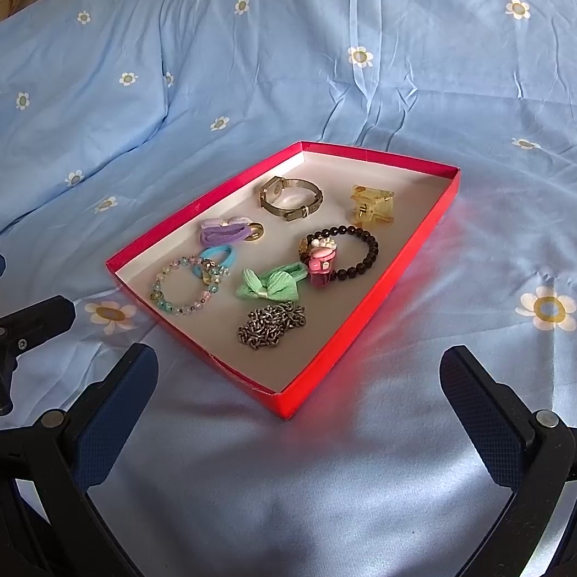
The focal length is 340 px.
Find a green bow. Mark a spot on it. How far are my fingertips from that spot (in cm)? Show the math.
Where the fingertips would meet: at (299, 341), depth ≈ 12.9 cm
Green bow: at (278, 287), depth ≈ 23.2 cm
Ahead = object depth − fingertip depth = 23.2 − 12.9 = 10.3 cm
Right of the fingertips ≈ -1.3 cm
Down from the fingertips ≈ -1.0 cm
Straight-line distance = √(ahead² + right² + down²) = √(10.3² + (-1.3)² + (-1.0)²) = 10.4 cm
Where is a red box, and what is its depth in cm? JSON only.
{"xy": [278, 379], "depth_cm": 18.5}
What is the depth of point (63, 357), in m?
0.193
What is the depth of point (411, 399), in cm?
14.8
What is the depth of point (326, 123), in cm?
56.7
